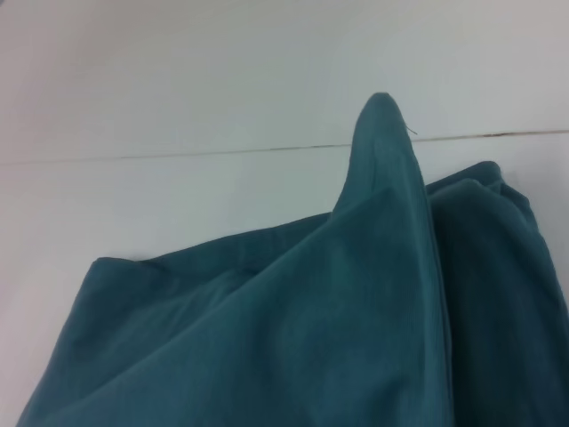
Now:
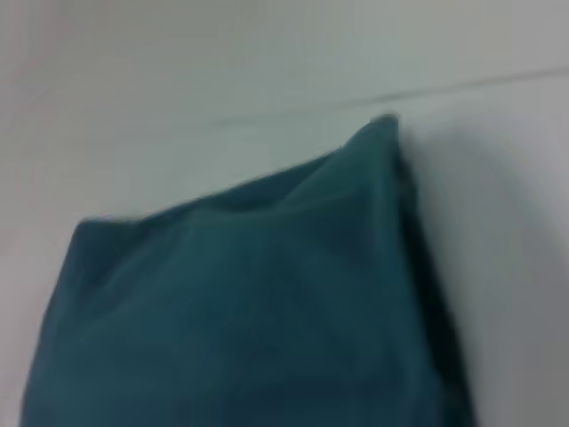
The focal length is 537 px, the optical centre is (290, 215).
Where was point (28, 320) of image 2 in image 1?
[40, 349]
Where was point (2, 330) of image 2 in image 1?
[7, 357]
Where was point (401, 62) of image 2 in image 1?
[519, 94]
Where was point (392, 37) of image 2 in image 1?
[506, 66]
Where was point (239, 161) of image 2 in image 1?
[313, 188]
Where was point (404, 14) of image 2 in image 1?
[519, 43]
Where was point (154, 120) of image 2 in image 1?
[210, 134]
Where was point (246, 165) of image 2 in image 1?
[322, 194]
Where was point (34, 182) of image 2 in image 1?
[63, 190]
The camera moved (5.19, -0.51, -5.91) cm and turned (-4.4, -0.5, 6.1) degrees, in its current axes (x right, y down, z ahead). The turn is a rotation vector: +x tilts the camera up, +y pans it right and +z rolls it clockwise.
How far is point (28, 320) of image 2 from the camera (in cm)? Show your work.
Same point in image 1: (40, 349)
Lens distortion: small
Corrected for the turn = (40, 349) rotated by (4.4, 0.5, -6.1) degrees = (63, 330)
Parallax in x = 63 - 28 = 35 px
Pixels from centre = 63 - 290 = -227 px
Depth = (focal length × move right - pixels from centre × move ahead) / parallax = (537 × 5.19 - (-227) × (-5.91)) / 35 = (2787.03 - 1341.57) / 35 = 1445.46 / 35 = 41.3 cm
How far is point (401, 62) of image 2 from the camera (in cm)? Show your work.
Same point in image 1: (519, 94)
Lens distortion: small
Corrected for the turn = (519, 94) rotated by (4.4, 0.5, -6.1) degrees = (513, 25)
Parallax in x = 513 - 401 = 112 px
Pixels from centre = 513 - 290 = 223 px
Depth = (focal length × move right - pixels from centre × move ahead) / parallax = (537 × 5.19 - 223 × (-5.91)) / 112 = (2787.03 - (-1317.93)) / 112 = 4104.96 / 112 = 36.7 cm
